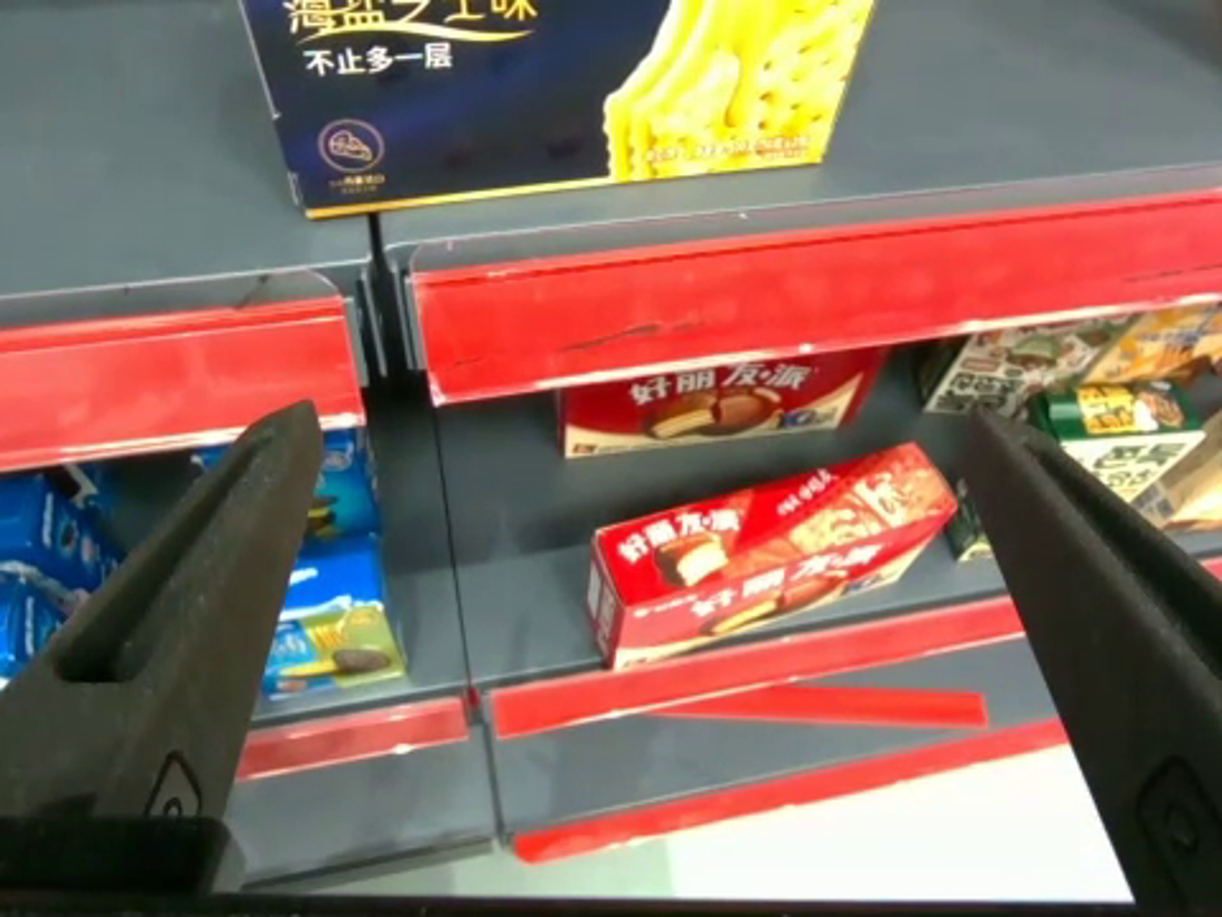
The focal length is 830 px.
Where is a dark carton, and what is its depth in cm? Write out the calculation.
Position in the image: (540, 90)
Edges: (271, 109), (838, 109)
Apparent size = 838 − 271 = 567 px
Actual size ≈ 15.8 cm
Depth = focal length × actual size ÷ apparent size = 830 × 15.8 ÷ 567 = 23.1 cm
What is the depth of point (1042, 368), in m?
0.635
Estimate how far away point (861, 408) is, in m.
0.688
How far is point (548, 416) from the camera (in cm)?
67.9
